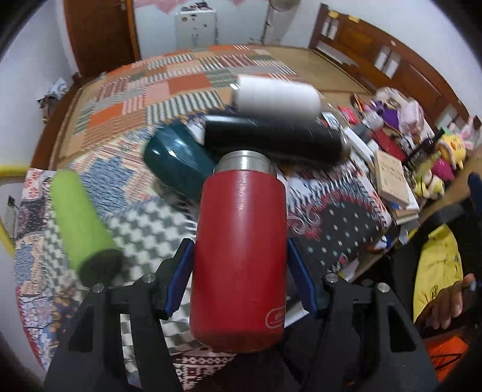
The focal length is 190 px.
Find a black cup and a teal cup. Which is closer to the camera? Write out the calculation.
Black cup: pixel (271, 139), depth ≈ 22.4 cm
Teal cup: pixel (178, 163), depth ≈ 18.5 cm
Depths: 18.5 < 22.4
Closer to the camera: teal cup
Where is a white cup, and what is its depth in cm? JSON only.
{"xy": [276, 96], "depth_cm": 23.9}
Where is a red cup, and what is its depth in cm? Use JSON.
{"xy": [239, 253], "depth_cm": 9.5}
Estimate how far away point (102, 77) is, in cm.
77.0
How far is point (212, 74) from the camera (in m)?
0.751
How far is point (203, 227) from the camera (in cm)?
11.1
